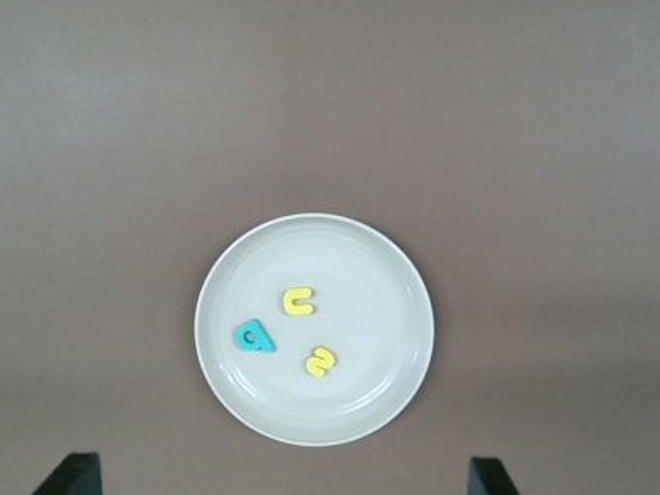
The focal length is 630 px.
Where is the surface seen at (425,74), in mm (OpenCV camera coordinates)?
(78, -142, 512)

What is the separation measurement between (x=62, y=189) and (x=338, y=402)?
0.989 ft

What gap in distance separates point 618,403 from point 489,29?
33.7cm

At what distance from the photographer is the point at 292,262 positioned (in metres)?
0.530

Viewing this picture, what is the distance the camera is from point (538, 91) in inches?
20.07

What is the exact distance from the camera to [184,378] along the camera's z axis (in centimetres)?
55.4

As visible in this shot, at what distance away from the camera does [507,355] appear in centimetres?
53.7

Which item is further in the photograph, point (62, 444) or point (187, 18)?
point (62, 444)

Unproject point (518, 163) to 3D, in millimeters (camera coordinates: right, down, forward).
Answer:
(157, -70, 518)

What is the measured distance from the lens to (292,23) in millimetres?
512

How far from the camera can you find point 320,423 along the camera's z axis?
541 mm

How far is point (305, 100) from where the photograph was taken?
1.704 feet

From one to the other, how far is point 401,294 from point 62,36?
35.8 cm

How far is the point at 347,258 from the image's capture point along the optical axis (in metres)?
0.527

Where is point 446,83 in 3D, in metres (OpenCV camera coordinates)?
(0.095, -0.135, 0.512)

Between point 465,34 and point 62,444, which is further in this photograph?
point 62,444

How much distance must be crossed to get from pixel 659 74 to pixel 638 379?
0.257 meters

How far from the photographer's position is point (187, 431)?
1.837 feet

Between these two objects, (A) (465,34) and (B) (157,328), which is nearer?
(A) (465,34)

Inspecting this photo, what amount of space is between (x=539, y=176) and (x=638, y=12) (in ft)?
0.499

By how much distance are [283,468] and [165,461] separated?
0.107 meters
